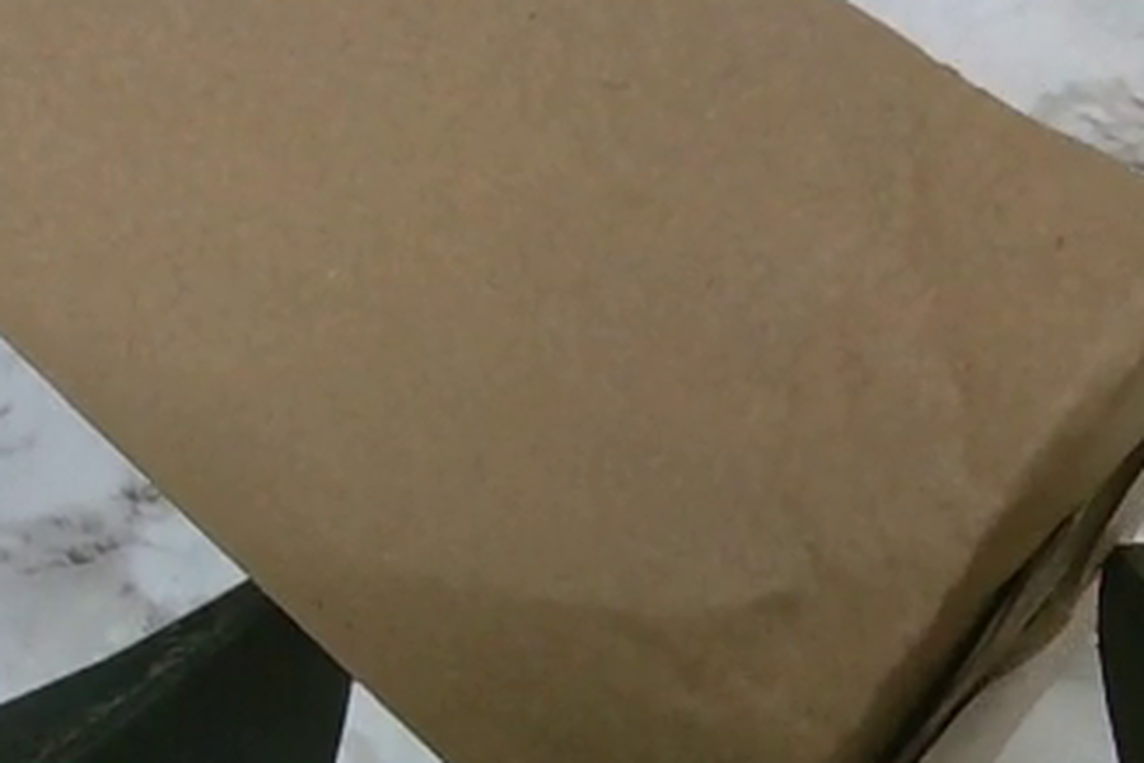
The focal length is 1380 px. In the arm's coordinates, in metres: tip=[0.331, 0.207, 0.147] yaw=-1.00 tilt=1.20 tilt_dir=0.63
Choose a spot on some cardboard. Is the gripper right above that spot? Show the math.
Cardboard: at (662, 376)
Where the gripper would land: (719, 584)
Offset right in the image ≈ 0.002 m
Offset up in the image ≈ 0.011 m
Image right, in the arm's axes = (cos(yaw), sin(yaw)) = (cos(-1.00), sin(-1.00)) = (0.540, -0.841)
Image up, in the arm's axes = (-sin(yaw), cos(yaw)) = (0.841, 0.540)
Move = offset right × image right + offset up × image up = 0.002 × (0.540, -0.841) + 0.011 × (0.841, 0.540) = (0.010, 0.004) m
New position = tip + move = (0.331, 0.207) + (0.010, 0.004) = (0.341, 0.211) m
Distance to move = √(0.010² + 0.004²) = 0.011 m
Lined up (within 0.02 m)? 0.011 < 0.02, so yes
